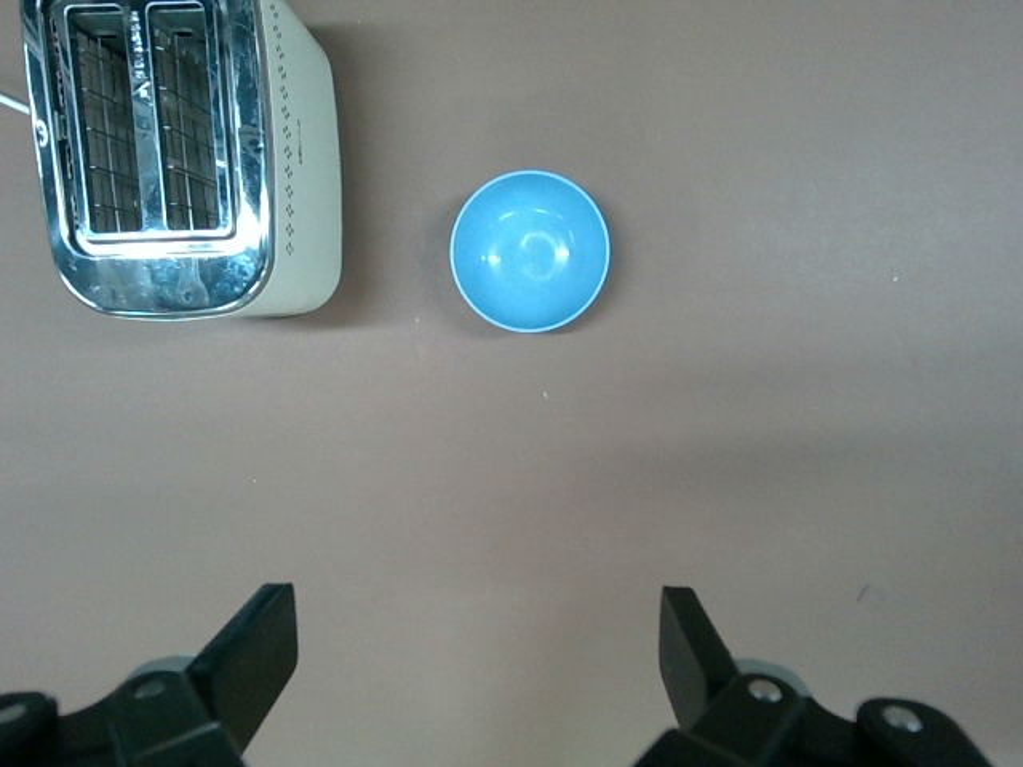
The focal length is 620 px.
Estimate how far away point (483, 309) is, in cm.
55.4
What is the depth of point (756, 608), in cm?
61.8
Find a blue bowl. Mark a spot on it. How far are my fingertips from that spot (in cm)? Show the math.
Where the fingertips would meet: pixel (477, 624), depth ≈ 16.4 cm
Blue bowl: pixel (531, 243), depth ≈ 55.9 cm
Forward = object depth - fingertip depth = 55.9 - 16.4 = 39.5 cm
Right of the fingertips ≈ 2.4 cm
Down from the fingertips ≈ -19.5 cm
Straight-line distance = √(forward² + right² + down²) = √(39.5² + 2.4² + (-19.5)²) = 44.1 cm
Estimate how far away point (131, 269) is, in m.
0.41
